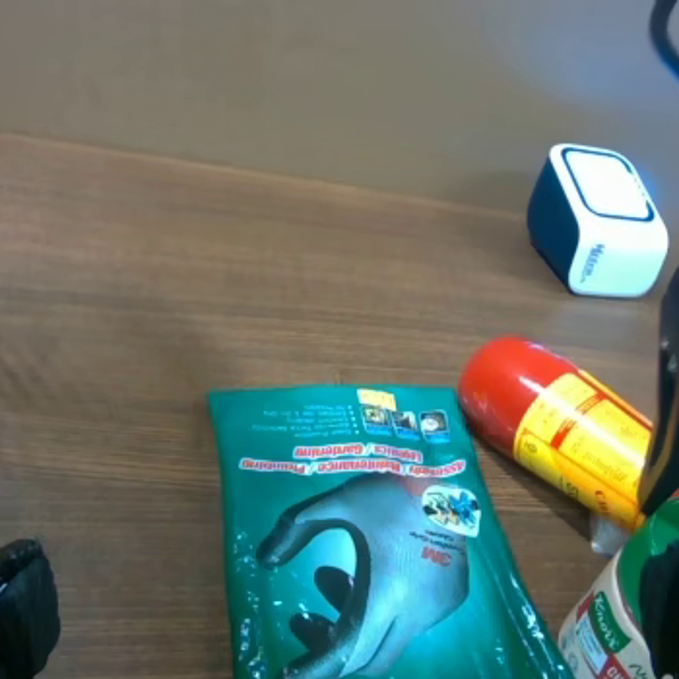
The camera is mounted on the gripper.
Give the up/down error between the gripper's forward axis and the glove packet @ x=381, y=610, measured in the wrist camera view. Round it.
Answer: 13cm down.
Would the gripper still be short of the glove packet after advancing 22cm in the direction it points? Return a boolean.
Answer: False
